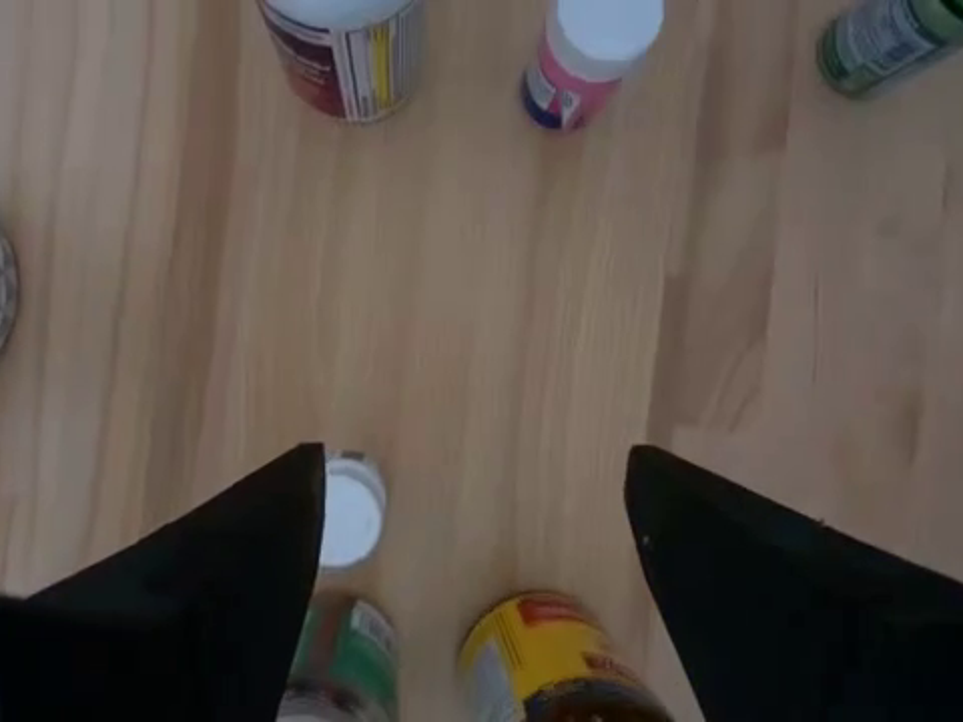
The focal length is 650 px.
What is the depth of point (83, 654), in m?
0.042
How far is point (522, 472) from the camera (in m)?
0.306
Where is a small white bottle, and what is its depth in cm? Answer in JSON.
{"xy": [588, 67], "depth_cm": 23.7}
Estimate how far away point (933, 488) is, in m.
0.363
